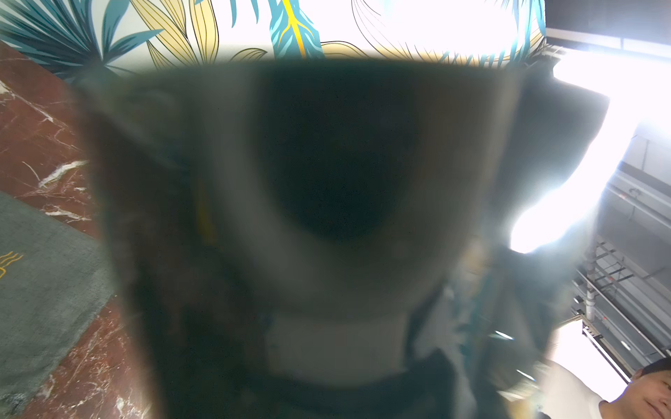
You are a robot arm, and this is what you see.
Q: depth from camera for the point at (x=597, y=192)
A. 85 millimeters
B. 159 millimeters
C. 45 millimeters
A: B
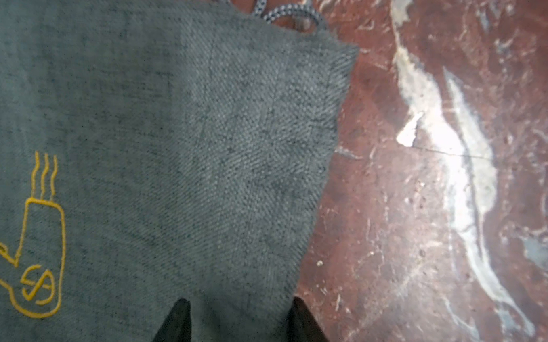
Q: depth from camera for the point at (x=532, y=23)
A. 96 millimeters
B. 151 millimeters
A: A
